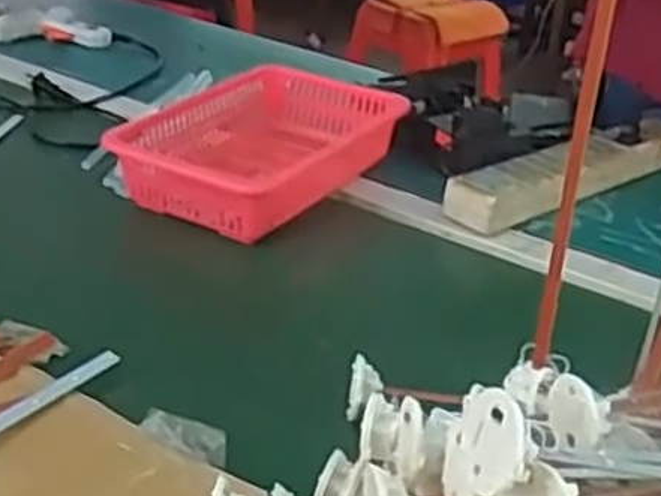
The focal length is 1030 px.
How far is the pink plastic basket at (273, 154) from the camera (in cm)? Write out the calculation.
Edge pixels: (138, 207), (402, 95)
True size ≈ 25.4 cm
Apparent size = √((402 - 138)² + (207 - 95)²) = 287 px
Depth = focal length · true size / apparent size = 1030 · 25.4 / 287 = 91.2 cm
